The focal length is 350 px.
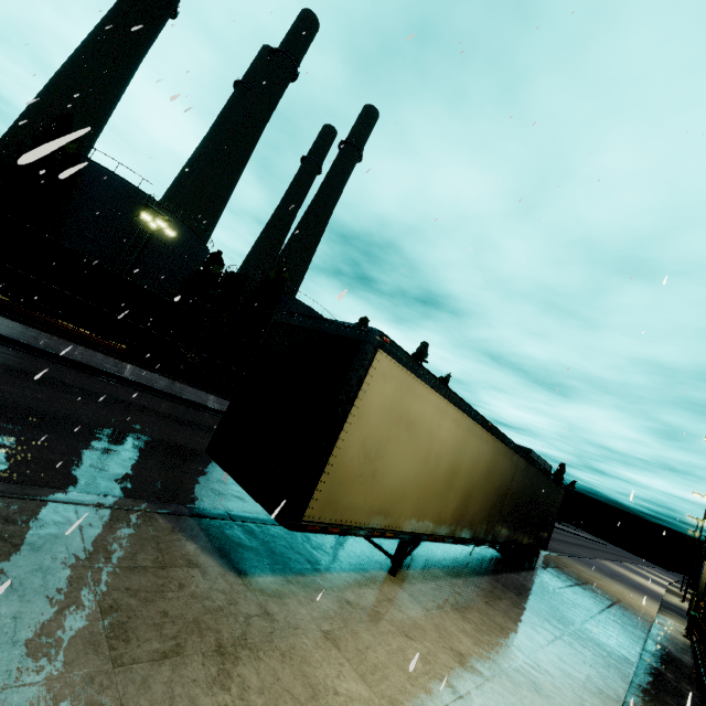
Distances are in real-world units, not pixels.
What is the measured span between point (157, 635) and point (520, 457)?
32.0ft

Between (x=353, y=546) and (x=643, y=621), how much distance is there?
14668 millimetres

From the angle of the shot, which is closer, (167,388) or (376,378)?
(376,378)

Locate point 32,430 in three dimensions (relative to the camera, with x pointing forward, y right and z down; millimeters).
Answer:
(6582, -5975, 1450)

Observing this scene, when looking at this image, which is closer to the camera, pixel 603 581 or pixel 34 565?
pixel 34 565

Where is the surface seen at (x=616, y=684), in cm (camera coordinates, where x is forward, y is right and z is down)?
(659, 491, 619)

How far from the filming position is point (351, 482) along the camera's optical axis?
5113 mm

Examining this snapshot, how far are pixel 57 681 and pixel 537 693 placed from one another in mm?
5927

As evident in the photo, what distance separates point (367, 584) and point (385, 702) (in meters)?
2.49

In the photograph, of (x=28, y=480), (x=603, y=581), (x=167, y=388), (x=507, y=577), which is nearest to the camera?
(x=28, y=480)

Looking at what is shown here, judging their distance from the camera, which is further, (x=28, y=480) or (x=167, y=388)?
(x=167, y=388)

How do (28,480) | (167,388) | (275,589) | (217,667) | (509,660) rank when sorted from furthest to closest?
(167,388)
(509,660)
(28,480)
(275,589)
(217,667)

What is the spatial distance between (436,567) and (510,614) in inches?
68.4

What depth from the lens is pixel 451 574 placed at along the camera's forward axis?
28.4ft

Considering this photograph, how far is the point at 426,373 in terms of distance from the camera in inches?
237

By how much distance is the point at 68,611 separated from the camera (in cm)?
292

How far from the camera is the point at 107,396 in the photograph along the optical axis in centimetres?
1158

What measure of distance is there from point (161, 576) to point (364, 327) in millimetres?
3815

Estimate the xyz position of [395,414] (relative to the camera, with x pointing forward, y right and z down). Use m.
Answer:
(5.55, 0.67, 0.96)

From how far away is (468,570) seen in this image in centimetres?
962

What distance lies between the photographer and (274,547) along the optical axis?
5738 millimetres

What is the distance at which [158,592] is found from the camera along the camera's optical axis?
3.59 metres

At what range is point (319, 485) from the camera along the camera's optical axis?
4.66 meters
